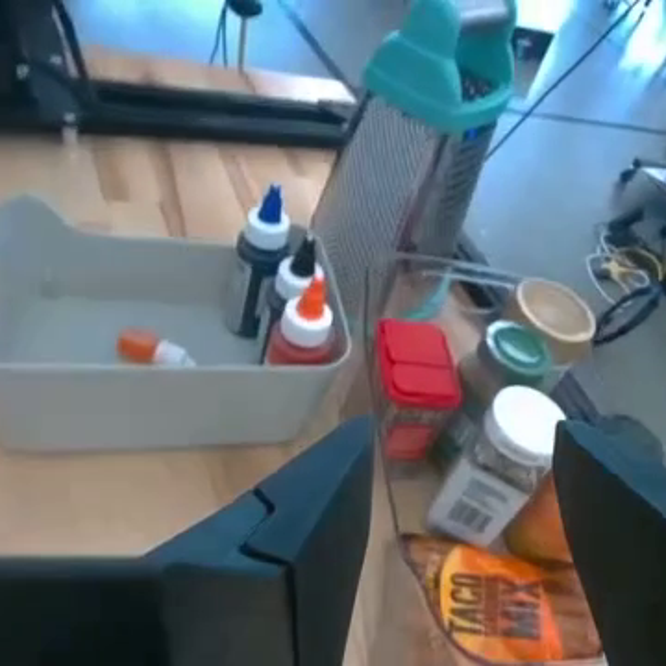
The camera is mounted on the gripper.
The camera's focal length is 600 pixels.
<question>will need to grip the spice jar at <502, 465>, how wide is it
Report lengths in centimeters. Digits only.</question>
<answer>4.3</answer>
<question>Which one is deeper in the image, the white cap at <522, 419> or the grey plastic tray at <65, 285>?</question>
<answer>grey plastic tray</answer>
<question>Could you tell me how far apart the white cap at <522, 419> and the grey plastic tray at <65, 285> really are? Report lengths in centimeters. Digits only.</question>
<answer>31.3</answer>
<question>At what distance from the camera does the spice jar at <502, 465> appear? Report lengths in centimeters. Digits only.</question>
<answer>31.9</answer>
